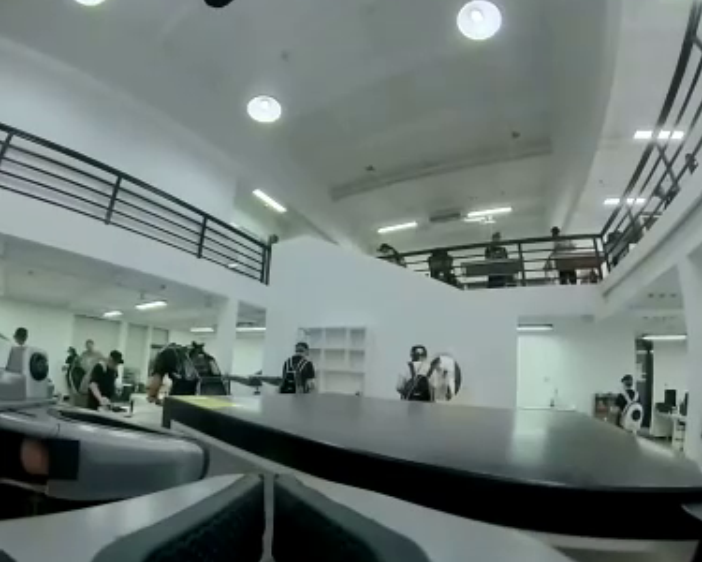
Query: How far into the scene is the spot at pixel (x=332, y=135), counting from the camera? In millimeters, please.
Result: 4947
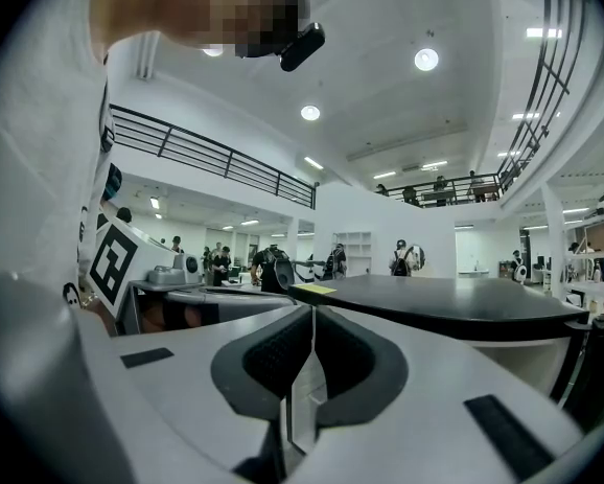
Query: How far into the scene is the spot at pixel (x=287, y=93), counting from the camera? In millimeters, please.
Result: 2997
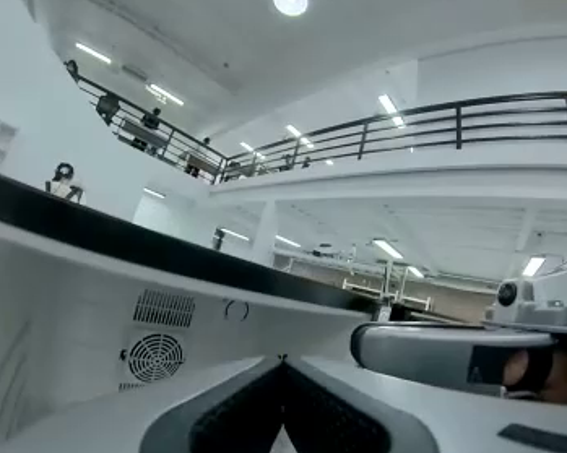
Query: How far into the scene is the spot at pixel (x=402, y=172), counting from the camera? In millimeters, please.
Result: 2519
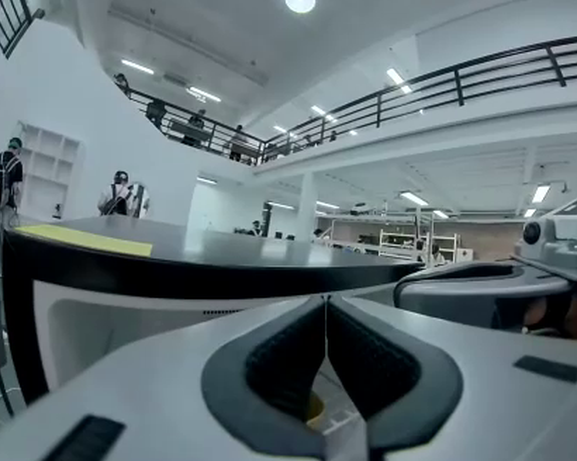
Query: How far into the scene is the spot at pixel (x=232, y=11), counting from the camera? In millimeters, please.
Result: 2892
